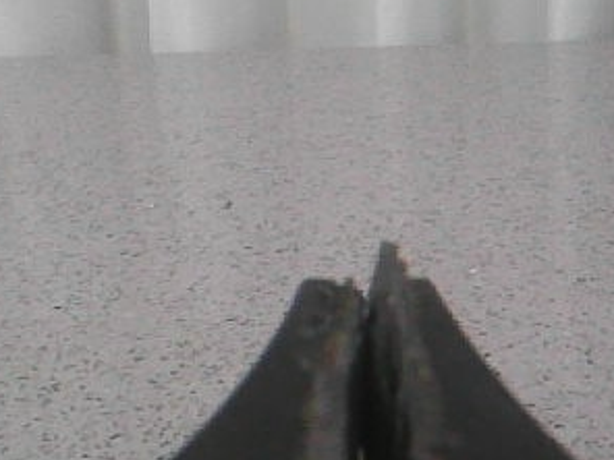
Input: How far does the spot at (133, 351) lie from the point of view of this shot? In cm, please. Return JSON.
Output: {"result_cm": 35.6}
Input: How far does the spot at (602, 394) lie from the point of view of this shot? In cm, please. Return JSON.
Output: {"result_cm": 31.2}
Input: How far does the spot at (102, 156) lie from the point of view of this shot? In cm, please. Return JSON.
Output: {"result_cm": 55.5}
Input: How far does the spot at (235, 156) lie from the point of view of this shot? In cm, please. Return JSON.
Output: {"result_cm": 54.0}
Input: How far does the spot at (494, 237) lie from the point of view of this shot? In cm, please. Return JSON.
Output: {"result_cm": 42.3}
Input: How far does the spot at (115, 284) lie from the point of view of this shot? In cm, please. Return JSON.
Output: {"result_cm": 40.4}
